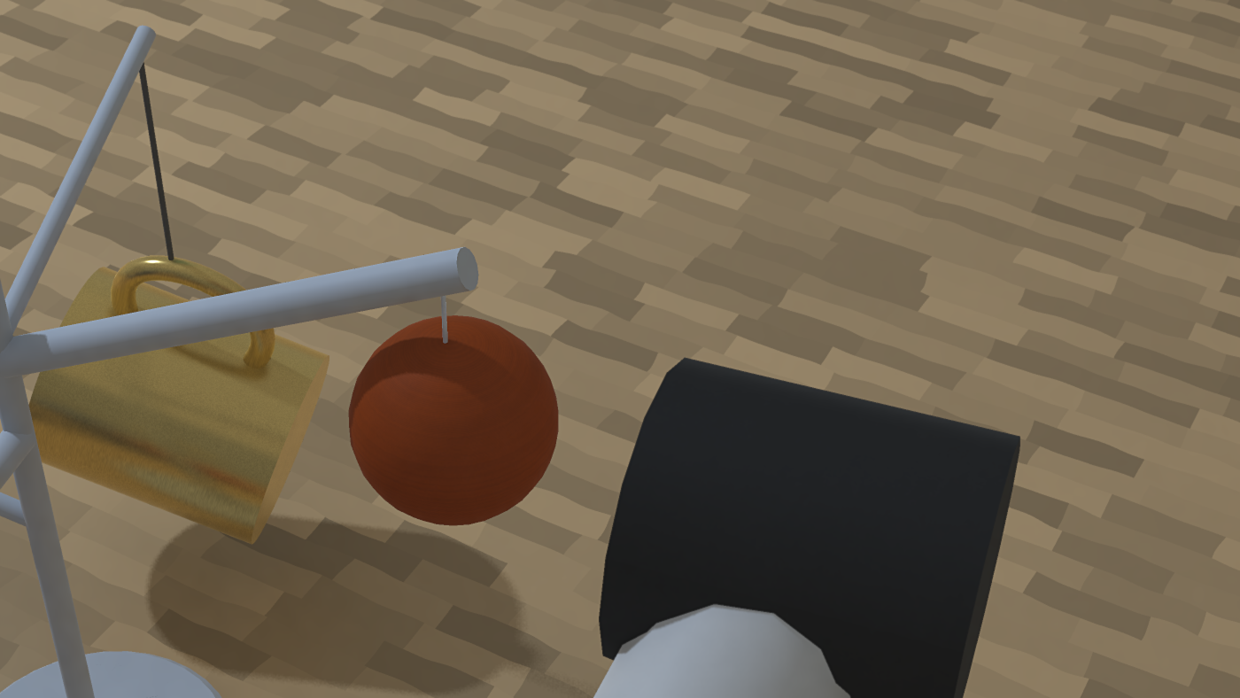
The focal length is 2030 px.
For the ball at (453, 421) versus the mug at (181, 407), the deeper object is the mug.
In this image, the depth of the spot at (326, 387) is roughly 1.000 meters.
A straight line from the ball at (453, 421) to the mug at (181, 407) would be 0.237 meters long.
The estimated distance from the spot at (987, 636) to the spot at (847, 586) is 0.522 meters.
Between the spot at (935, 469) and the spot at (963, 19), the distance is 0.931 meters.
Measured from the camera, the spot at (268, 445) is 0.817 meters away.
